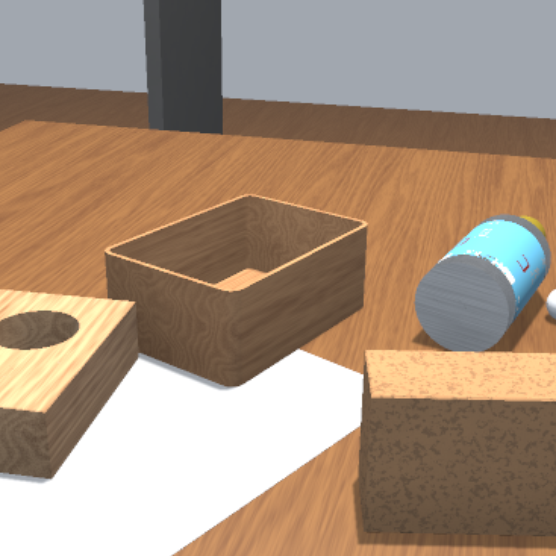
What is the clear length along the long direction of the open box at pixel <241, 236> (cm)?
around 13.8 centimetres
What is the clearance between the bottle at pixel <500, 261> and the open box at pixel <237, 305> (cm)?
around 4.6 centimetres
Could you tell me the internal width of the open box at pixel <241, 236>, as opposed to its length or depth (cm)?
around 9.7 centimetres
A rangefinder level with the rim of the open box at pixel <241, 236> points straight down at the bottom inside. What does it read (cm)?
around 5.6 centimetres
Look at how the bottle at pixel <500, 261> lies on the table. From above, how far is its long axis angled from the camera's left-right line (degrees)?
around 61°
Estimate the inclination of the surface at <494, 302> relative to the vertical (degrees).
around 0°
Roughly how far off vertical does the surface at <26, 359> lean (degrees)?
around 90°
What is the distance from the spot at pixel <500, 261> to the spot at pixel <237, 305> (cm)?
around 16.6 centimetres
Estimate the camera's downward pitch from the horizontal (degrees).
around 23°
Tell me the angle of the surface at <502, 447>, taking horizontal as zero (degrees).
around 90°
